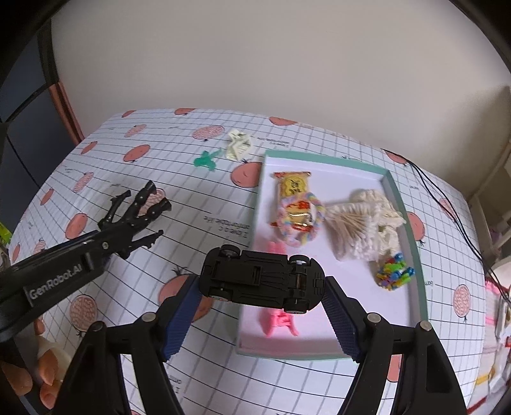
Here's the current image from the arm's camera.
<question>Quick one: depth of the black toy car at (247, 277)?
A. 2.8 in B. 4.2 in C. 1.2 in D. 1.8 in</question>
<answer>B.</answer>
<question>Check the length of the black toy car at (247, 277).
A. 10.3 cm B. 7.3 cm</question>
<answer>B.</answer>
